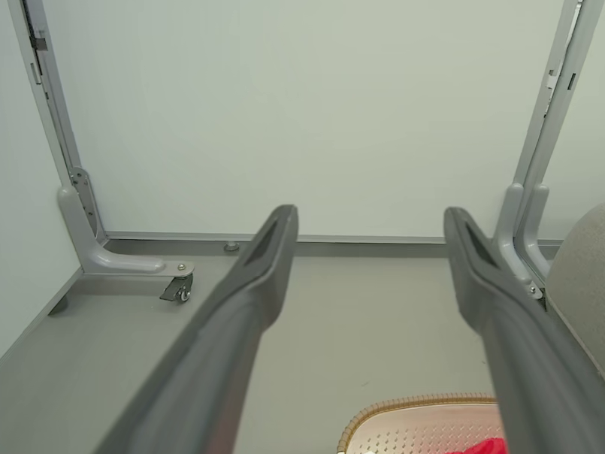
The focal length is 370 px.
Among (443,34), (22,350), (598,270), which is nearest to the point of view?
(598,270)

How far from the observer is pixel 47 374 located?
2.285 feet

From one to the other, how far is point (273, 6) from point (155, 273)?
566mm

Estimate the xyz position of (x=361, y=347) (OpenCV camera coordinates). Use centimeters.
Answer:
(11.6, 23.2, 71.7)

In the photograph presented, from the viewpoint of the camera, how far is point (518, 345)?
6.4 cm

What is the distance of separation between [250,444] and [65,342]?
0.41 metres

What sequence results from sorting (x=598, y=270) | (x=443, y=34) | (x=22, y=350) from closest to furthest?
(x=598, y=270)
(x=443, y=34)
(x=22, y=350)

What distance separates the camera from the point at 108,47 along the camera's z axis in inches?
27.02

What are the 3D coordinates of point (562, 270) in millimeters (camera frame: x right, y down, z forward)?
(473, 83, 612)

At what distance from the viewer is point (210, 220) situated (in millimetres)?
879

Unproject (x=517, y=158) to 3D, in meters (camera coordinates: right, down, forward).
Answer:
(0.488, -0.154, 0.764)

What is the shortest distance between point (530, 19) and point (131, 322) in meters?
0.98

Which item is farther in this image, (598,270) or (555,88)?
(555,88)

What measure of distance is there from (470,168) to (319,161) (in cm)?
34.2

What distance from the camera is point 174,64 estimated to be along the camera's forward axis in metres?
0.70

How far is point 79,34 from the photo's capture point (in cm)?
67.7

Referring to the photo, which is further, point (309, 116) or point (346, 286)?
point (346, 286)

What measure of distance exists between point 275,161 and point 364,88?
24.2 cm

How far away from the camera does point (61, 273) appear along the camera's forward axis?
734 millimetres

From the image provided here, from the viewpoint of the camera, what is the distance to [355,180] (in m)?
0.81

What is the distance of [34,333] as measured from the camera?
773 millimetres

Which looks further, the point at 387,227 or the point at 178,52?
the point at 387,227

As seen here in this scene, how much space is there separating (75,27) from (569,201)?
110.7 centimetres
